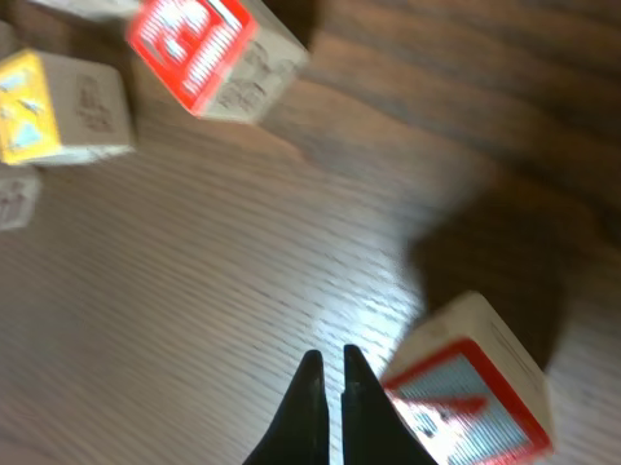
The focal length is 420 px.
<question>Looking at this photo, is the point at column 337, row 246 farther from the camera than the point at column 516, row 40?</question>
<answer>Yes</answer>
<question>Looking at this photo, is the point at column 75, row 320 farther from the camera than the point at column 393, row 189?</question>
<answer>Yes</answer>
<question>Looking at this photo, is the point at column 190, row 330 farther from the camera than the point at column 598, row 274?</question>
<answer>Yes</answer>
<question>Estimate how far from the lens the point at column 399, row 38 is.</question>
<answer>111 millimetres</answer>
<question>What distance is there between the point at column 337, row 246 and the point at column 393, row 189?</question>
<answer>25 millimetres</answer>
